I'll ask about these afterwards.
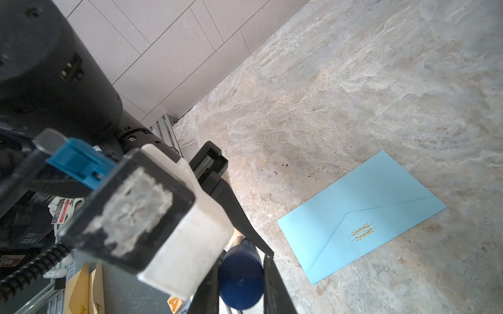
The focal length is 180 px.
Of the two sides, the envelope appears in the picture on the right.
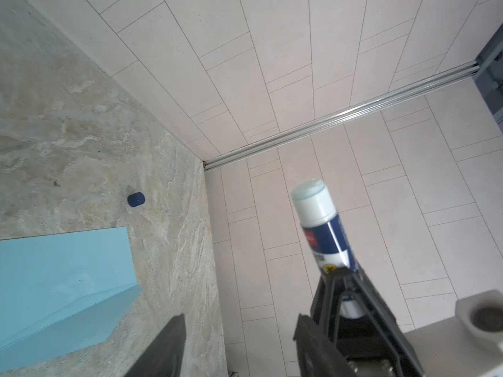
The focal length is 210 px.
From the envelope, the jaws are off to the right as seen in the photo.
